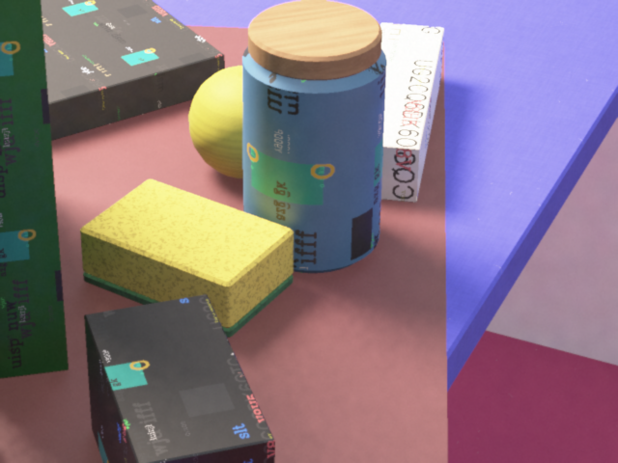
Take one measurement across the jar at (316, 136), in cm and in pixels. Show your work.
Real size ≈ 8.1 cm
Opposite edges: (243, 136), (383, 136)
Apparent size = 383 - 243 = 140 px
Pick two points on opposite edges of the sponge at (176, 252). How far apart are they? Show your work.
Real size ≈ 11.8 cm
Opposite edges: (90, 221), (282, 291)
Apparent size = sqrt((282 - 90)^2 + (291 - 221)^2) = 204 px
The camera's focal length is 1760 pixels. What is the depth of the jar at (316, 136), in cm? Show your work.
Distance = focal length * real size / apparent size = 1760 * 8.1 / 140 = 101.8 cm
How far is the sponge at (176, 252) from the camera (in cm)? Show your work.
Distance = focal length * real size / apparent size = 1760 * 11.8 / 204 = 101.8 cm
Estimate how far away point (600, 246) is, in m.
1.974
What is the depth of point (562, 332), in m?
2.054
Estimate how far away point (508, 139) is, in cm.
118.4
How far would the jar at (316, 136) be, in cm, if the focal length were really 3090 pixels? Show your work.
Distance = focal length * real size / apparent size = 3090 * 8.1 / 140 = 178.8 cm
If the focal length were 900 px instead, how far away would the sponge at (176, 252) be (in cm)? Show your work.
Distance = focal length * real size / apparent size = 900 * 11.8 / 204 = 52.1 cm
